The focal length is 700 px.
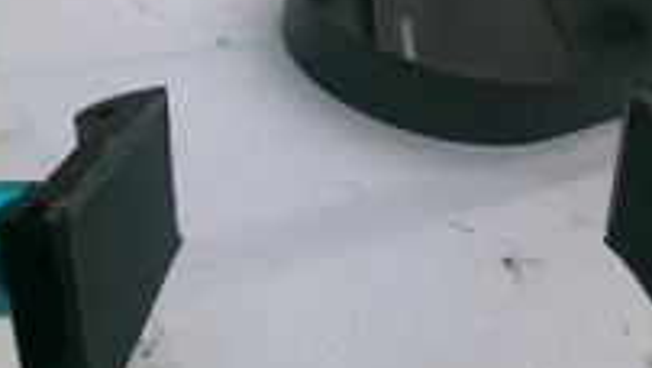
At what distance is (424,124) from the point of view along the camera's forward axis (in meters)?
0.270

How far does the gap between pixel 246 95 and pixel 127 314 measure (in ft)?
0.635

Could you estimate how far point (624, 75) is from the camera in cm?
28.9

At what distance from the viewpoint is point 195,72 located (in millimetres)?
282

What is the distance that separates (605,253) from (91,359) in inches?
7.94

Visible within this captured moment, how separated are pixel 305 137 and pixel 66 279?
0.626 ft

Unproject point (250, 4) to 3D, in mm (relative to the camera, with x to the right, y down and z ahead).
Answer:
(-37, -87, 333)

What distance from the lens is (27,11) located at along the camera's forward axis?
0.972ft

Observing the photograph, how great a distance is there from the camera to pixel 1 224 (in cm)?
7.1

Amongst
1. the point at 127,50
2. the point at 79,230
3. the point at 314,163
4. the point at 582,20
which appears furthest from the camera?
the point at 582,20

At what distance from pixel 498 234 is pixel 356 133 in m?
0.066

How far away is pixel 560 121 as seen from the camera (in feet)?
0.923

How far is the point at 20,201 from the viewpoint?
7.4 cm

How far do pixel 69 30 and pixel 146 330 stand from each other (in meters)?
0.158

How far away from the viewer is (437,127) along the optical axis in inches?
10.65

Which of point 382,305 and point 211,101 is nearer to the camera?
point 382,305

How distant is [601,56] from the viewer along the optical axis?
0.355 metres

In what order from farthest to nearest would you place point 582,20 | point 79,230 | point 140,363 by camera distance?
point 582,20, point 140,363, point 79,230

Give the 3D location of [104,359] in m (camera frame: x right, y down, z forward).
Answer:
(-0.025, 0.020, 0.082)

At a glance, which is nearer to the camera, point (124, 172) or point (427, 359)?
point (124, 172)

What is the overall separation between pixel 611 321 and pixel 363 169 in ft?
0.311

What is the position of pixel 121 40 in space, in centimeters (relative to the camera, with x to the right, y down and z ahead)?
(-8.6, -6.1, 29.1)

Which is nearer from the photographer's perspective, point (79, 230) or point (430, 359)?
point (79, 230)
